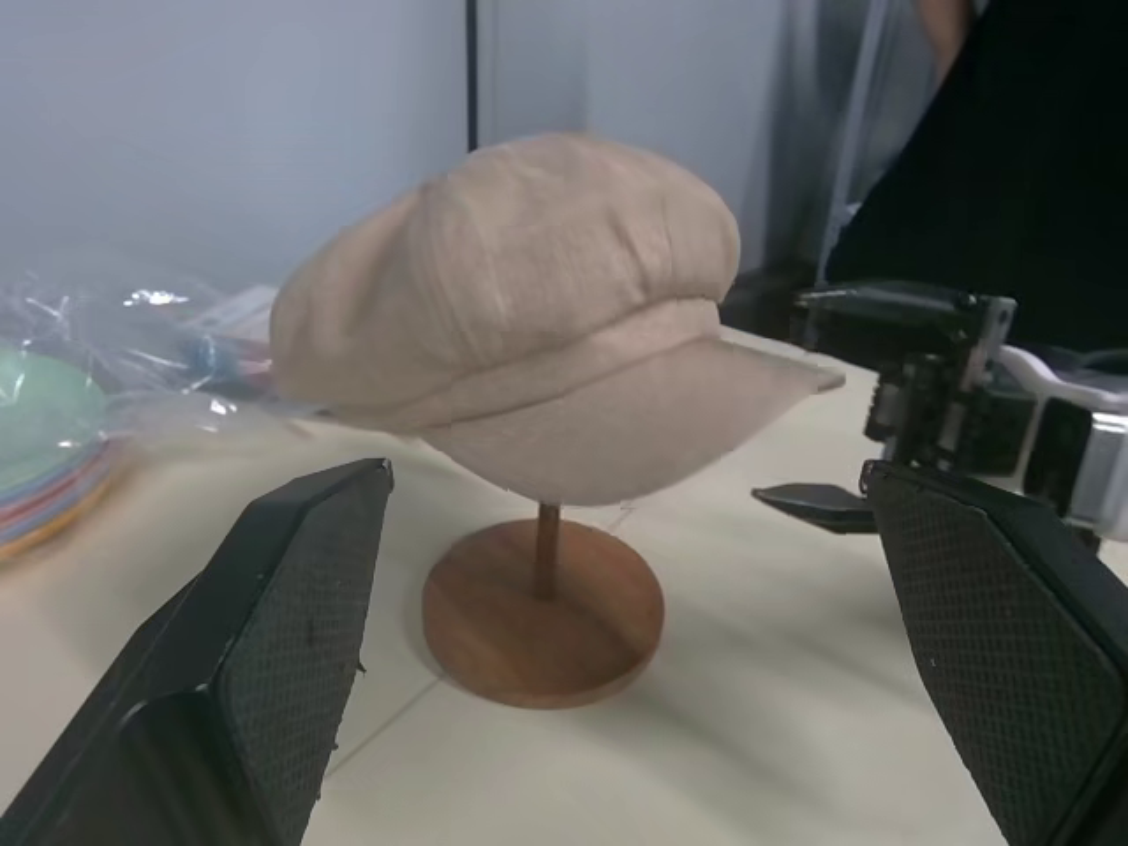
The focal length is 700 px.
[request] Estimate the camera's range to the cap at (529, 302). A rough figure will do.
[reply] 22 centimeters
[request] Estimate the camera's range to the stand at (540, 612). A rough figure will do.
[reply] 38 centimeters
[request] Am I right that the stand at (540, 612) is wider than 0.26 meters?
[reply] No
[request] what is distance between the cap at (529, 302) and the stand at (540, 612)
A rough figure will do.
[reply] 21 centimeters
